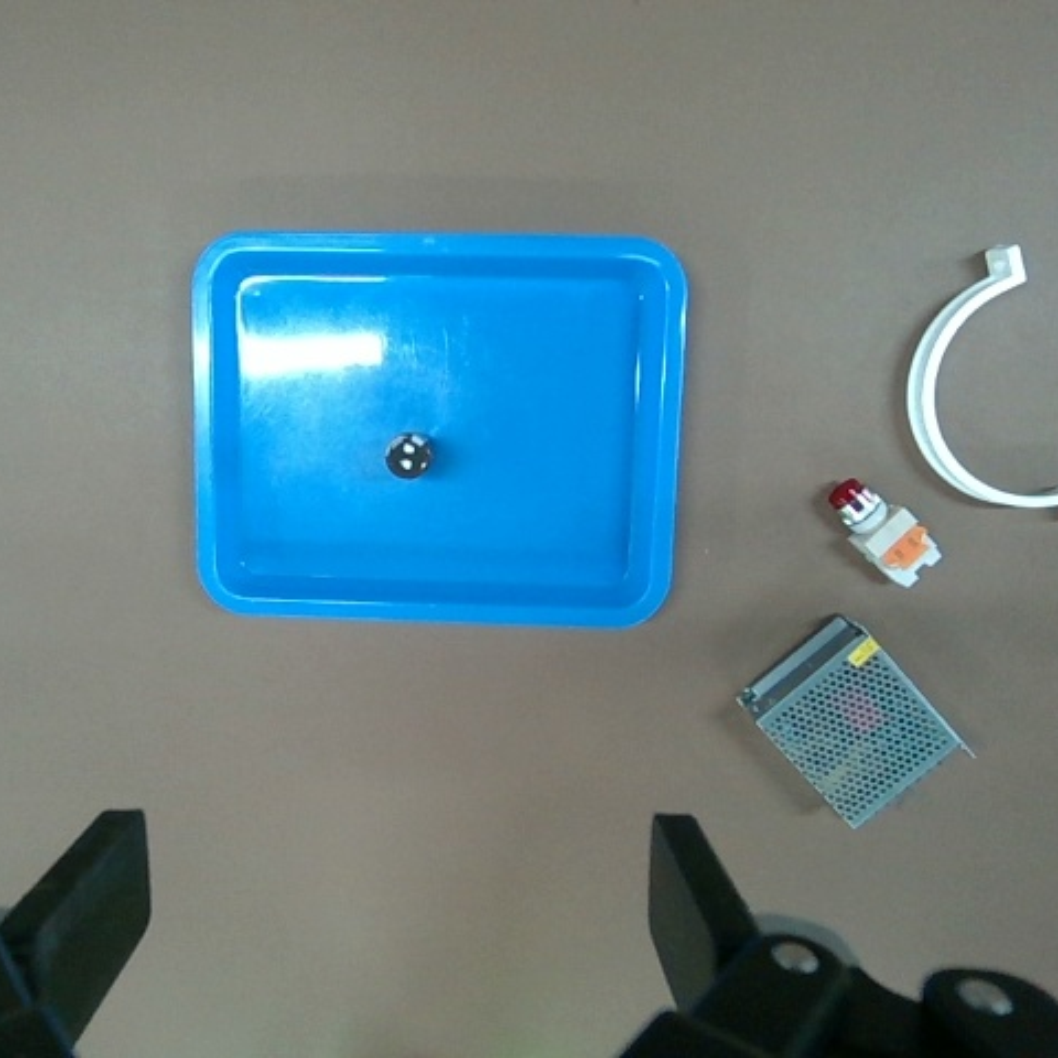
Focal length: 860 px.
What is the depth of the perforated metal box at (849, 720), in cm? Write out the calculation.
Physical size ≈ 12.4 cm
Edge pixels: (791, 654), (909, 788)
Size in the image = √((909 - 791)² + (788 - 654)²) = 179 px
Depth = focal length · physical size / size in the image = 860 · 12.4 / 179 = 59.6 cm
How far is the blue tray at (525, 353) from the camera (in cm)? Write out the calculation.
Physical size ≈ 33.3 cm
Edge pixels: (195, 425), (677, 432)
Size in the image = √((677 - 195)² + (432 - 425)²) = 482 px
Depth = focal length · physical size / size in the image = 860 · 33.3 / 482 = 59.4 cm
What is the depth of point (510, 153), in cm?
58.6
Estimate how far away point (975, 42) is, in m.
0.564
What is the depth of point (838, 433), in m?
0.604
